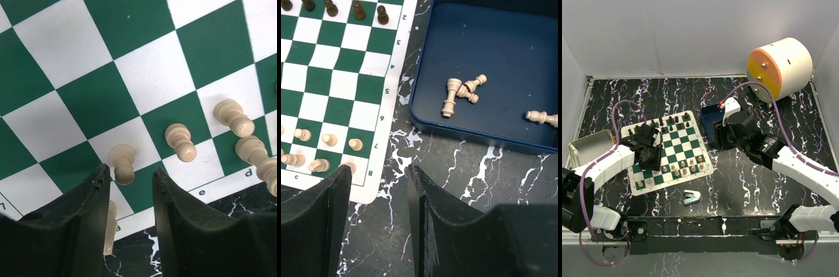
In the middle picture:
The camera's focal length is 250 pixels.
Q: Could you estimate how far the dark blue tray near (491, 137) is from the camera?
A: 28.2 centimeters
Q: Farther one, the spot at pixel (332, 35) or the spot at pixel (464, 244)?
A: the spot at pixel (332, 35)
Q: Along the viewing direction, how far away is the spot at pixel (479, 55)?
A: 34.3 centimeters
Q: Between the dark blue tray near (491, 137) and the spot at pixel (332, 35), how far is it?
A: 25.6 centimeters
